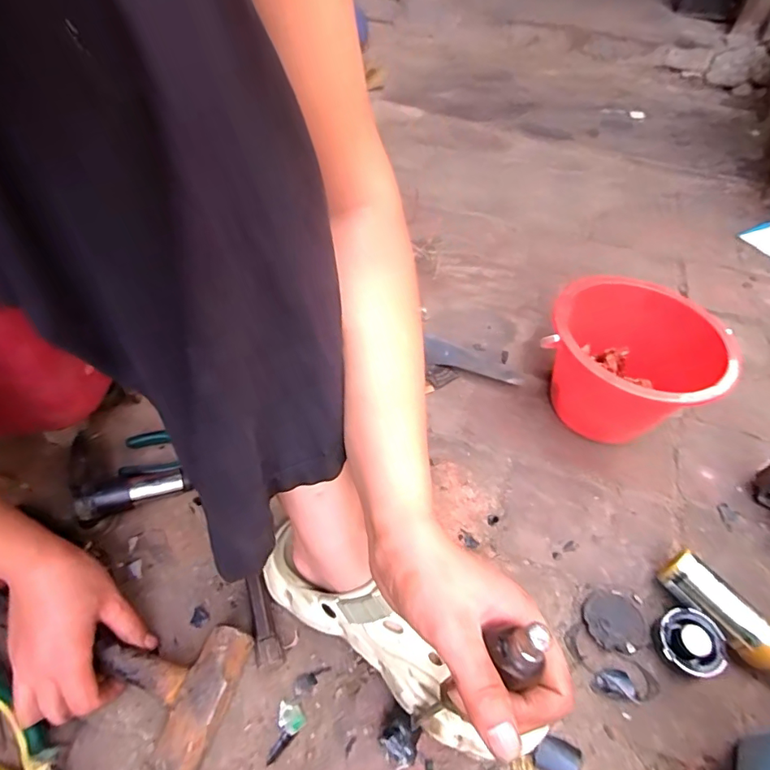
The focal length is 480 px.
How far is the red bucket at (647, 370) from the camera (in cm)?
55.4
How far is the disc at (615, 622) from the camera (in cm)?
44.1
